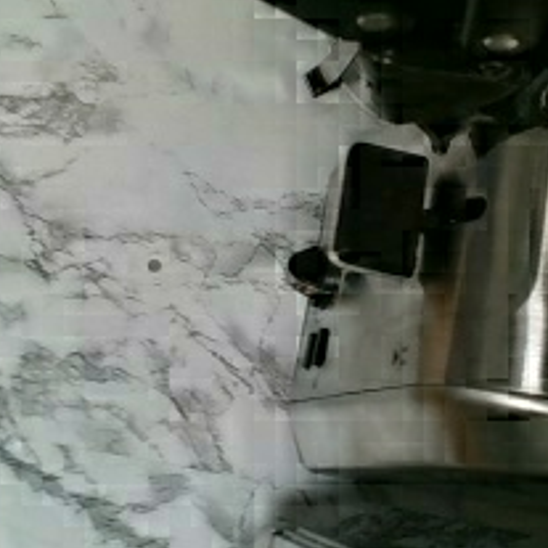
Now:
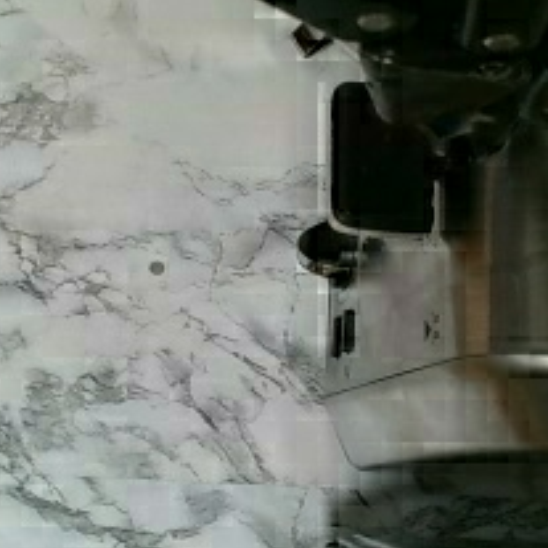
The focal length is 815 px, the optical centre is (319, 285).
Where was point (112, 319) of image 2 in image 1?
[107, 305]
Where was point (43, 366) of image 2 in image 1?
[38, 340]
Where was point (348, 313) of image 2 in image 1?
[323, 331]
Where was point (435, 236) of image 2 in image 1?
[414, 280]
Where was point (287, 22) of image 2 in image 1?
[302, 65]
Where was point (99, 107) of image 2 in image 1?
[123, 114]
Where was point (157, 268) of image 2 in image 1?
[154, 266]
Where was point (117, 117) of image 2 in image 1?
[138, 125]
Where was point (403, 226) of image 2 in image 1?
[388, 267]
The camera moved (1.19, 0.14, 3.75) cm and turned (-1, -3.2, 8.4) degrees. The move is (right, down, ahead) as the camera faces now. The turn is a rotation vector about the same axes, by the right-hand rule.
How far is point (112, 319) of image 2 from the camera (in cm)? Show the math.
Same point in image 1: (107, 305)
Lens distortion: small
Without the rotation = (107, 305) rotated by (1, 3.2, -8.4) degrees = (159, 318)
Disparity in x = 159 - 112 = 47 px
Pixels from centre = 159 - 319 = -160 px
Depth = (focal length · move right - pixels from centre · move ahead) / disparity = (815 · 1.19 - (-160) · 3.75) / 47 = (969.85 - (-600)) / 47 = 1569.85 / 47 = 33.4 cm
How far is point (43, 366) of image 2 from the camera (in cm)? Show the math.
Same point in image 1: (38, 340)
Lens distortion: small
Without the rotation = (38, 340) rotated by (1, 3.2, -8.4) degrees = (98, 361)
Disparity in x = 98 - 43 = 55 px
Pixels from centre = 98 - 319 = -221 px
Depth = (focal length · move right - pixels from centre · move ahead) / disparity = (815 · 1.19 - (-221) · 3.75) / 55 = (969.85 - (-828.75)) / 55 = 1798.6 / 55 = 32.7 cm
